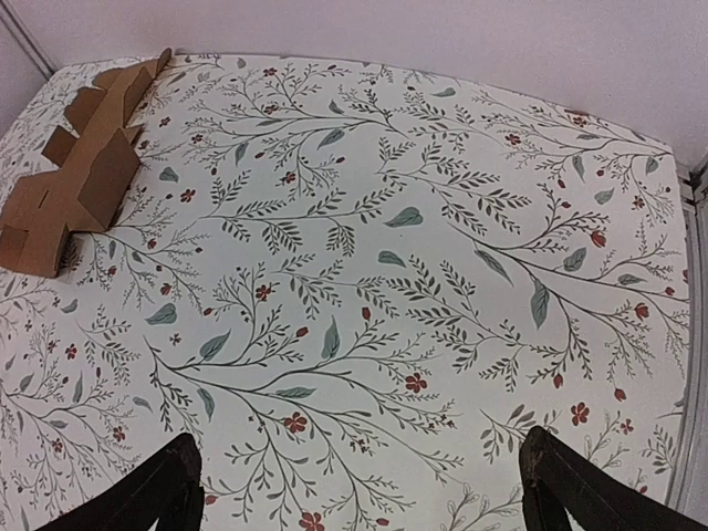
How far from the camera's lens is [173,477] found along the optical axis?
76 millimetres

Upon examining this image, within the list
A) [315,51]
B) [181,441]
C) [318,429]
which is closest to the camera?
[181,441]

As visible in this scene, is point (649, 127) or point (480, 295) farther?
point (649, 127)

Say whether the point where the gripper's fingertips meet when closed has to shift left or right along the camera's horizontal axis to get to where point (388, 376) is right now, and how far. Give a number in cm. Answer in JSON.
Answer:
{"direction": "right", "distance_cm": 2.2}

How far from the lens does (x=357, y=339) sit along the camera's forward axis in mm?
273

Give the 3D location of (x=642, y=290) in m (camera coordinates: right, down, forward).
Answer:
(0.244, 0.023, 0.258)

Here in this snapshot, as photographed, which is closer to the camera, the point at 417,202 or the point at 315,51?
the point at 417,202

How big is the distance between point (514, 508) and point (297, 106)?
0.422m

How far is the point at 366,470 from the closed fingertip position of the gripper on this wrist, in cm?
16.6

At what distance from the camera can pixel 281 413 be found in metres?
0.256

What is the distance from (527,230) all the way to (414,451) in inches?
7.74

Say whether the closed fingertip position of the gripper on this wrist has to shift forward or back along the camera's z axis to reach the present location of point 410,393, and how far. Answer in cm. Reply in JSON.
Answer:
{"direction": "forward", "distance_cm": 15.9}

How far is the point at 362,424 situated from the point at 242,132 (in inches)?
12.30

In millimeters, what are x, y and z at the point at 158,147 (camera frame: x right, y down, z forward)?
(-233, -137, 391)

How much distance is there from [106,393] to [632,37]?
1.919ft

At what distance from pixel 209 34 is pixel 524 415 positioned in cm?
57.5

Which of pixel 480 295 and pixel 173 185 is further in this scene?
pixel 173 185

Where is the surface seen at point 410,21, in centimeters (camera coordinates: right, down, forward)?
(5.8, -25.4, 33.9)

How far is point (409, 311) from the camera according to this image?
0.277 m

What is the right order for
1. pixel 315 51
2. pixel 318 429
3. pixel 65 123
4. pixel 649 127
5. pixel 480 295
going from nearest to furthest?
pixel 318 429
pixel 480 295
pixel 649 127
pixel 315 51
pixel 65 123

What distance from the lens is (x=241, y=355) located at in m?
0.277

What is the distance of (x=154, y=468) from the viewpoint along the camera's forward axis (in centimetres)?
7.1

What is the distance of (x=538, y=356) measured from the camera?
25.1cm

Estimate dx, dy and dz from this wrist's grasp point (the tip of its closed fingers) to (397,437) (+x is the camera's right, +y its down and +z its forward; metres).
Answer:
(0.028, 0.067, 0.147)

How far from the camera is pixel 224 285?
304 millimetres

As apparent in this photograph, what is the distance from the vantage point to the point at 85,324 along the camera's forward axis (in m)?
0.304

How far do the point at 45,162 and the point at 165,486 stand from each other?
597 mm
